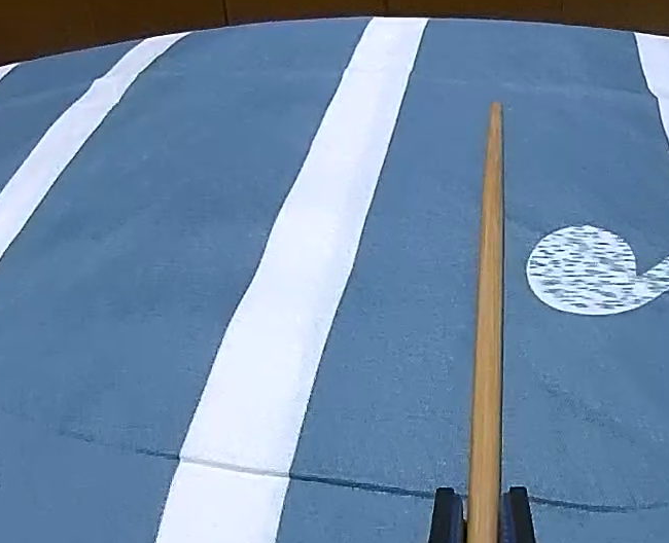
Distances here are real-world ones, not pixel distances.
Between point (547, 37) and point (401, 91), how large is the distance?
8.9cm

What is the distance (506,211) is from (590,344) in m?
0.057

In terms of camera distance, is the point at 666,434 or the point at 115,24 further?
the point at 115,24

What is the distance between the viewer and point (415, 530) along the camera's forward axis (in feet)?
0.408

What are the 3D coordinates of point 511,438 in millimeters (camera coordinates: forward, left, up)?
(136, -39, -38)

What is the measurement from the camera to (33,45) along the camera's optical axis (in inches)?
61.25

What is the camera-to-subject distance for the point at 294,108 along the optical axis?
9.97 inches

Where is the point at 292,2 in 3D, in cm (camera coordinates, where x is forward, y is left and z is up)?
(136.7, 11.9, 61.3)

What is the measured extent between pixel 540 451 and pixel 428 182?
104 millimetres

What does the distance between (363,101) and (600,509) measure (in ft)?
0.604

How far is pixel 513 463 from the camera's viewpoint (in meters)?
0.132

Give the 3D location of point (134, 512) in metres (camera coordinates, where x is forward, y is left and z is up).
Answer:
(0.137, 0.049, -0.054)

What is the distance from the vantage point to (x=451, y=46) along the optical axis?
281mm

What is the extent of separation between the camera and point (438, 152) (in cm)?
22.1

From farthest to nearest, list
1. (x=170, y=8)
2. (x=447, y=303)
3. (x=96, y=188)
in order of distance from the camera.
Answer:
(x=170, y=8), (x=96, y=188), (x=447, y=303)

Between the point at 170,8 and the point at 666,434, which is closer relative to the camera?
the point at 666,434

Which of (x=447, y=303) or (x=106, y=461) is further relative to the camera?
(x=447, y=303)

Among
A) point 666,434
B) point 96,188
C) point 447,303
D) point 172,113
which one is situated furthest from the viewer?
point 172,113

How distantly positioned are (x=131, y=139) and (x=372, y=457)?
0.180 m

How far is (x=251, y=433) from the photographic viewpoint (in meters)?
0.148

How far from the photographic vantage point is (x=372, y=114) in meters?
0.244

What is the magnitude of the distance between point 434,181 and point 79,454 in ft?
0.451

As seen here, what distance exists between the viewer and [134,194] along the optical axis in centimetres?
22.6
